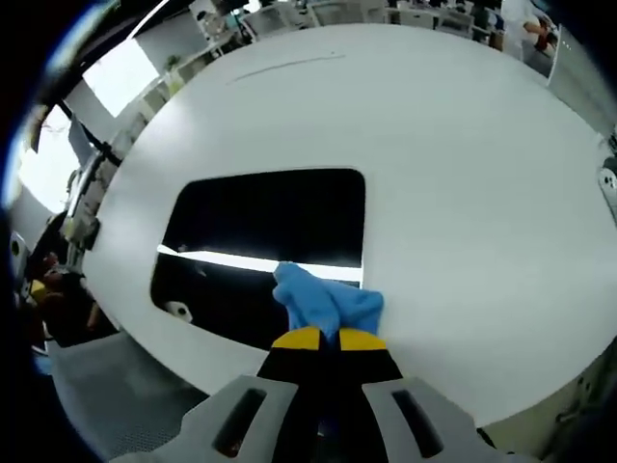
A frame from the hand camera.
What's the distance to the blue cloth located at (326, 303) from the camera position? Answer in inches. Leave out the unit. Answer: 4.3
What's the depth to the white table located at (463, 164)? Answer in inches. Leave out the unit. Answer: 6.4
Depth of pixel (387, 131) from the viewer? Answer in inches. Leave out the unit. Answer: 7.7
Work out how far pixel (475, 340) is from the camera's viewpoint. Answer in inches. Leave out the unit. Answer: 4.2
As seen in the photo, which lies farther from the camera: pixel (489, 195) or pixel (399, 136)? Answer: pixel (399, 136)
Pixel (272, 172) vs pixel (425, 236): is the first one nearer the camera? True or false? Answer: false
